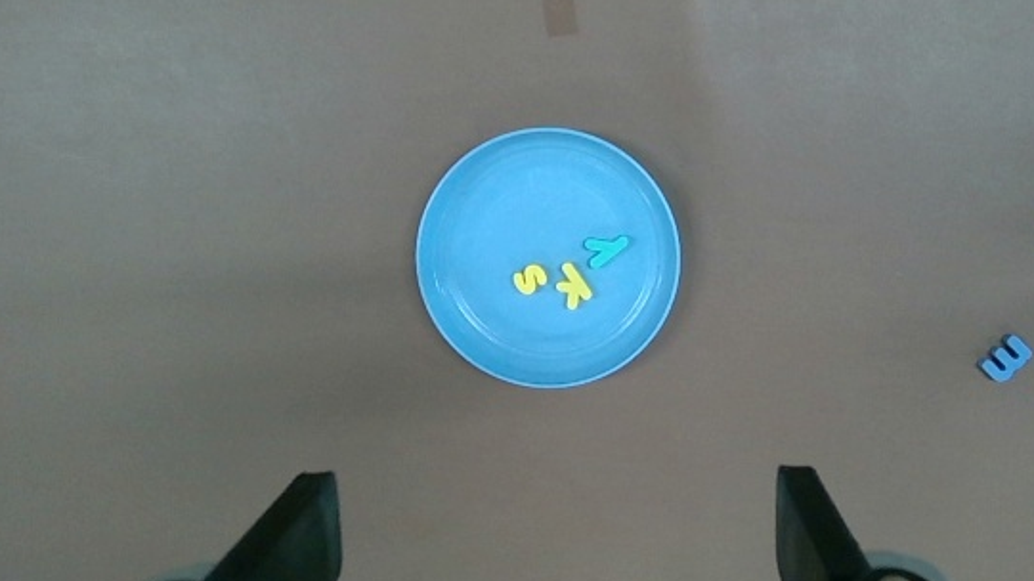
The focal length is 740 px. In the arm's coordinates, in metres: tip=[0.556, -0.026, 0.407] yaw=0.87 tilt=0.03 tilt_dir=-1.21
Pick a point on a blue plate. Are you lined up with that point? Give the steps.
Blue plate: at (549, 257)
Going straight down, the gripper lands at: (602, 225)
Error right in the picture ≈ -0.041 m
Error up in the picture ≈ -0.024 m
Picture right, in the arm's axes = (cos(yaw), sin(yaw)) = (cos(0.87), sin(0.87)) = (0.645, 0.764)
Picture up, in the arm's axes = (-sin(yaw), cos(yaw)) = (-0.764, 0.645)
Move = error right × picture right + error up × picture up = -0.041 × (0.645, 0.764) + (-0.024) × (-0.764, 0.645) = (-0.008, -0.047) m
Goal = tip + move = (0.556, -0.026) + (-0.008, -0.047) = (0.548, -0.073) m
Distance to move = √((-0.008)² + (-0.047)²) = 0.048 m
Lined up (within 0.02 m)? 0.048 ≥ 0.02, so no
